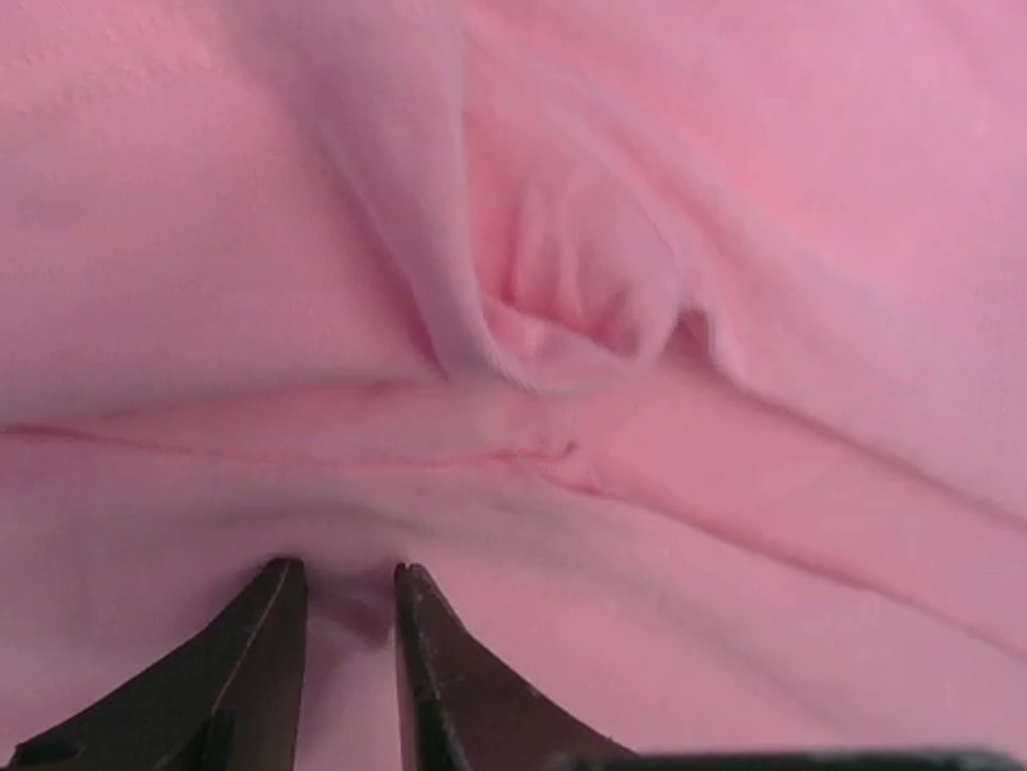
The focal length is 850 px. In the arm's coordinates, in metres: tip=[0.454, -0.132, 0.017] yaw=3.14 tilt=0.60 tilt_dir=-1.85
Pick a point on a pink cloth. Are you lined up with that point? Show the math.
Pink cloth: at (603, 267)
Spot straight below the gripper: (346, 577)
Gap right in the picture ≈ 0.041 m
Gap up in the picture ≈ 0.054 m
Picture right, in the arm's axes = (cos(yaw), sin(yaw)) = (cos(3.14), sin(3.14)) = (-1.000, 0.002)
Picture up, in the arm's axes = (-sin(yaw), cos(yaw)) = (-0.002, -1.000)
Move = gap right × picture right + gap up × picture up = 0.041 × (-1.000, 0.002) + 0.054 × (-0.002, -1.000) = (-0.041, -0.054) m
Goal = tip + move = (0.454, -0.132) + (-0.041, -0.054) = (0.413, -0.186) m
Distance to move = √((-0.041)² + (-0.054)²) = 0.068 m
Lined up (within 0.02 m)? 0.068 ≥ 0.02, so no
